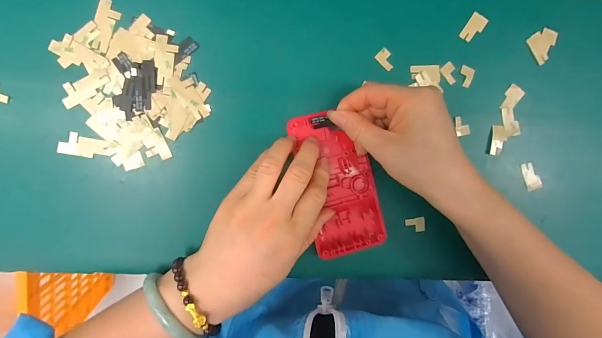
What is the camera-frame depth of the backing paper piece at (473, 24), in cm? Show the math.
Edges: (482, 15), (465, 41)
Actual size across the view: about 2.9 cm
Size in the image = sqrt((482 - 465)^2 + (41 - 15)^2) = 31 px
Focal length: about 340 px
Depth = focal length * actual size / size in the image = 340 * 2.9 / 31 = 31.8 cm
